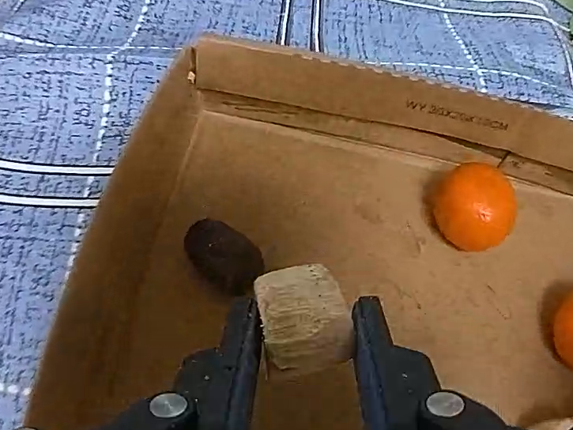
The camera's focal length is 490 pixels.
gripper opening for the pale chunk at (304, 318) (mm) = 21
distance from camera to the pale chunk at (304, 318) (mm) = 109
